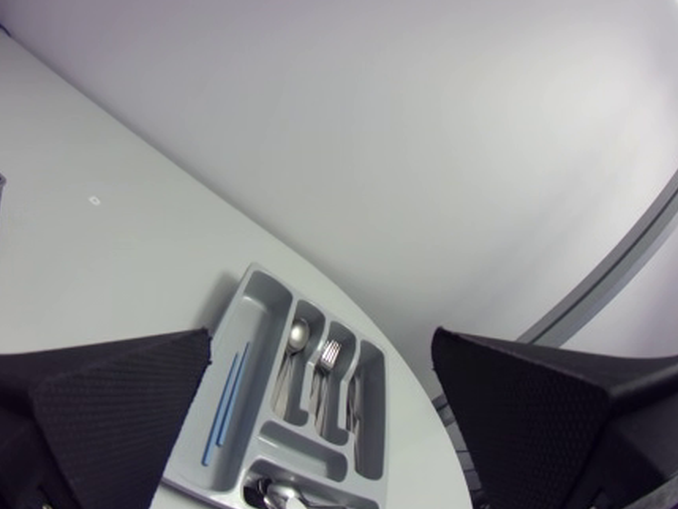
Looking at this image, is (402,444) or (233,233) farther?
(233,233)

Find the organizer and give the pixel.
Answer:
(248, 293)

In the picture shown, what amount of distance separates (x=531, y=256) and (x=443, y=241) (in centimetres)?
24.0

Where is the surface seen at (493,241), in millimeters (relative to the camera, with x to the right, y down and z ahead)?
(358, -29, 778)

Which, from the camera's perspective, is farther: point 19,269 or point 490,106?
point 490,106

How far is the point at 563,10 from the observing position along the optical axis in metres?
0.514

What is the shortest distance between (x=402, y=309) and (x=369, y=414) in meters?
0.396

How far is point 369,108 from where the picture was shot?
2.156ft

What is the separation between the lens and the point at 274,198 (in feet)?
2.476

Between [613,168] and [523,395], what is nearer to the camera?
[523,395]

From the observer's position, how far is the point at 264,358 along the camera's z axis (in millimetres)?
473

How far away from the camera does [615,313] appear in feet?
2.755

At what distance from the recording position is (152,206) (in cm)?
56.0

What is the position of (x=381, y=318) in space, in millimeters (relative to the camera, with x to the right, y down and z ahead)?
(108, 162, 897)

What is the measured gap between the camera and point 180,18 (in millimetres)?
568

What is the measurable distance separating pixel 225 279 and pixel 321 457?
0.317m

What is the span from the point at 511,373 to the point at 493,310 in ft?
2.938

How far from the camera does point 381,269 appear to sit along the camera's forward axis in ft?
2.715
